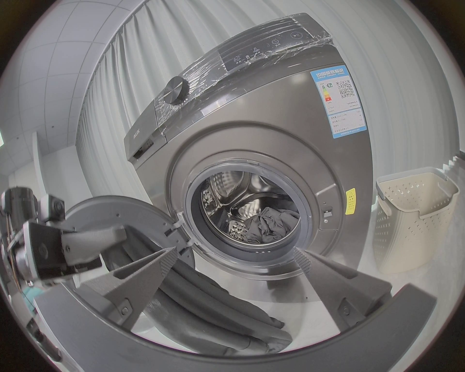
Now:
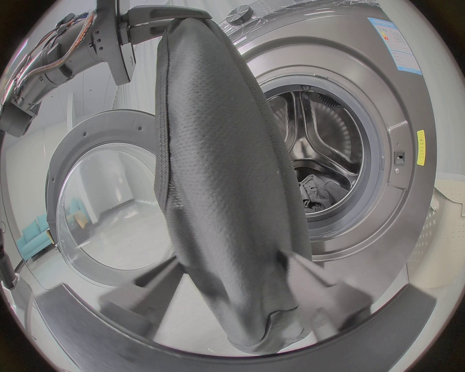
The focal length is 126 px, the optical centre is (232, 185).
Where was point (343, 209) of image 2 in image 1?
[290, 242]
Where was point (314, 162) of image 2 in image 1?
[272, 193]
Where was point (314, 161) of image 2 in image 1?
[271, 192]
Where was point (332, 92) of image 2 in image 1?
[263, 176]
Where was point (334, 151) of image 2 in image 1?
hidden
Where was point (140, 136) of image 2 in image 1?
[120, 220]
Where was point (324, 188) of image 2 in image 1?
[279, 218]
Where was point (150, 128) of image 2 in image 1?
[126, 211]
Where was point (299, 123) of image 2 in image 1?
hidden
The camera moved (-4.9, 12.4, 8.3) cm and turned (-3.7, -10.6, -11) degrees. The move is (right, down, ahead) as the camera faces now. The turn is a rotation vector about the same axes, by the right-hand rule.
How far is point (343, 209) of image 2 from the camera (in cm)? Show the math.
Same point in image 1: (290, 242)
Lens distortion: too large to triangulate
Estimated depth ≈ 21.5 cm
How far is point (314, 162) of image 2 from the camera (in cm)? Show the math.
Same point in image 1: (272, 193)
Lens distortion: too large to triangulate
Estimated depth ≈ 42.5 cm
